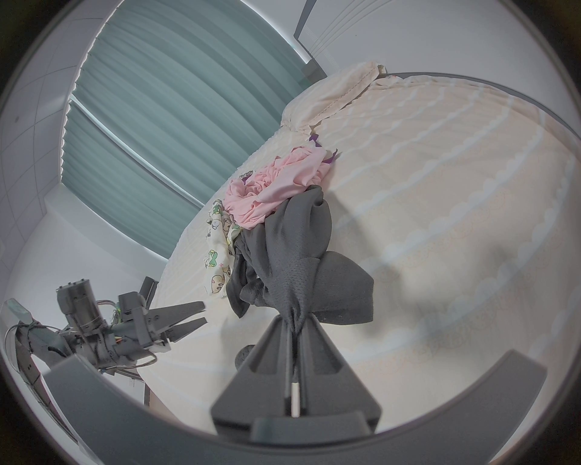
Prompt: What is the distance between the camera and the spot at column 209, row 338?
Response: About 27.0 centimetres

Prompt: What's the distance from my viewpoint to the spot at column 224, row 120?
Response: About 117.8 centimetres

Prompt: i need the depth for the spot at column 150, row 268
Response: About 209.5 centimetres

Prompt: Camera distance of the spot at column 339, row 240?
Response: About 20.2 centimetres

